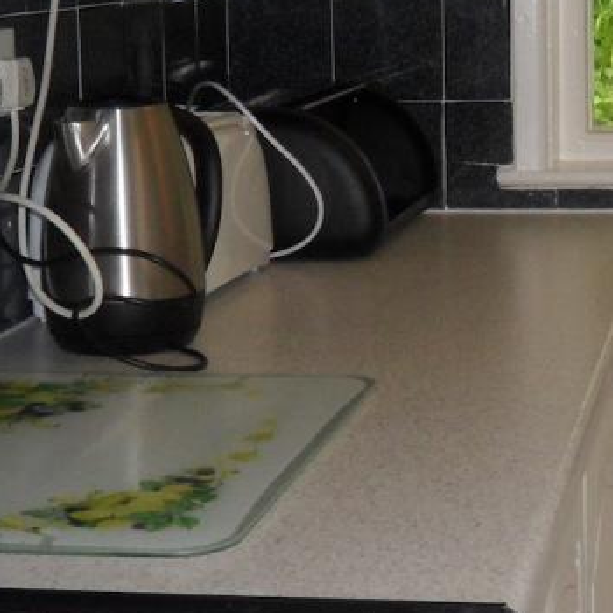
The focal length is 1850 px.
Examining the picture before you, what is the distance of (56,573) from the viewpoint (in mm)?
1273

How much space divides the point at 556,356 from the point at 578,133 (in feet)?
3.21

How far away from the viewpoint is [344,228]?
2.37 m

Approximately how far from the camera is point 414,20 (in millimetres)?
2748

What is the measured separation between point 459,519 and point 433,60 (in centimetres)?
149

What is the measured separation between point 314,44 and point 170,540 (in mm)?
1584

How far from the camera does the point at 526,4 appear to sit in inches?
106

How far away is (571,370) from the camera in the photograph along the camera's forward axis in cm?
179

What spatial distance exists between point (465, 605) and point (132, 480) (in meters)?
0.39

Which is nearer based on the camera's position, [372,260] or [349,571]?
[349,571]

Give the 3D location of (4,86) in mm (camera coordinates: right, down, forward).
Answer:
(-319, -233, 1970)

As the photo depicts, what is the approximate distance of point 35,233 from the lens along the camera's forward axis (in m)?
1.95

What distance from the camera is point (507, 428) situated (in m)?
1.60

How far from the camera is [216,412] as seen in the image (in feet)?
5.53

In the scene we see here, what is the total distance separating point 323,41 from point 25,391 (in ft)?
3.78

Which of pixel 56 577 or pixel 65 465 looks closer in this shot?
pixel 56 577

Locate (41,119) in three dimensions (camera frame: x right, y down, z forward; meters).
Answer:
(-0.29, -0.20, 2.04)

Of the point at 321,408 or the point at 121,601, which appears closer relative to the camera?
the point at 121,601

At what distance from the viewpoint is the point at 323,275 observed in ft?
7.61

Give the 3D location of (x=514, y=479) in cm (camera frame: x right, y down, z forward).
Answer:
(16, 14, 146)

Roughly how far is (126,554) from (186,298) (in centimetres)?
62

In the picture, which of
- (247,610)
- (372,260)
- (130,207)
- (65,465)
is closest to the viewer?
(247,610)

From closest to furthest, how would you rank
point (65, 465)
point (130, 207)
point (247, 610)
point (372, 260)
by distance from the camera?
point (247, 610) < point (65, 465) < point (130, 207) < point (372, 260)
